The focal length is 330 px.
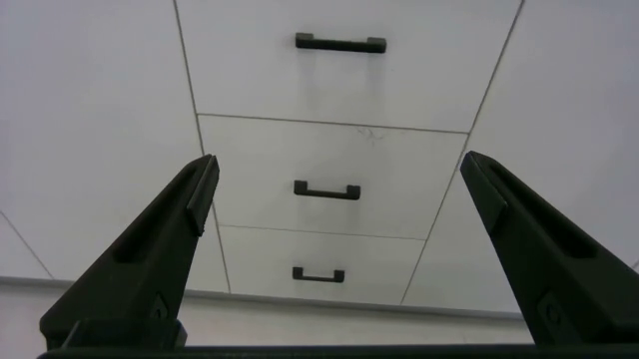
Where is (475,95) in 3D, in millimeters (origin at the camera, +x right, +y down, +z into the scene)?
(193, -113, 405)

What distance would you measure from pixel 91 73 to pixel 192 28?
5.89 inches

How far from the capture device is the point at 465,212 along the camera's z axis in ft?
1.74

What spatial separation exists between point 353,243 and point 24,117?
0.52m

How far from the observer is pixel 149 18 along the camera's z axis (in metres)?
0.36

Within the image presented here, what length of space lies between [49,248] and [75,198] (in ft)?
0.60

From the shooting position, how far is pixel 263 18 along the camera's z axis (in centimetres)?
35.7

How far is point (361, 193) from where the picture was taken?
0.51 meters

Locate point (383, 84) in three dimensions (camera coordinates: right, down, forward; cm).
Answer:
(7.8, -12.4, 39.9)

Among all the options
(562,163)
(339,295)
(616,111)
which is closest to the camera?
(616,111)

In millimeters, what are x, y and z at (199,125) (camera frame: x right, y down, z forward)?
(-164, -83, 443)

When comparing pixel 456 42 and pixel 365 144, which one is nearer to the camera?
pixel 456 42

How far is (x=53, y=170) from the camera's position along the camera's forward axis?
19.82 inches

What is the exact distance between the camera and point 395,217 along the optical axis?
0.54m

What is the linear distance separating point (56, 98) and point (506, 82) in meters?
0.57

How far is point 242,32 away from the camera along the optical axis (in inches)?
14.43

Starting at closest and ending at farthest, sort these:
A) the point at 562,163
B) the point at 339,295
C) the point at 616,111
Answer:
1. the point at 616,111
2. the point at 562,163
3. the point at 339,295

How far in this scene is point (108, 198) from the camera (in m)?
0.54

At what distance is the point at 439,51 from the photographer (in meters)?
0.37

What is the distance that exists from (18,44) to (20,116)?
0.11 metres

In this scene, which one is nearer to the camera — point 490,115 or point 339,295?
point 490,115

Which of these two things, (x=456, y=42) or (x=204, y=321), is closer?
(x=456, y=42)

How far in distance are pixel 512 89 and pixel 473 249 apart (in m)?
0.30
